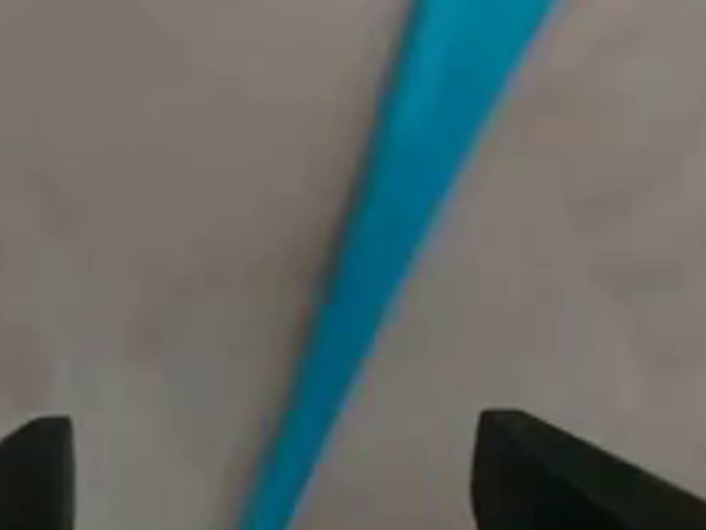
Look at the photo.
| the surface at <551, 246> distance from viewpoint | 12.8 centimetres |
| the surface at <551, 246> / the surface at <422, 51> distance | 2.8 centimetres |
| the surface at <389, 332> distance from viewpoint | 12.6 centimetres |
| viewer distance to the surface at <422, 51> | 11.6 centimetres |
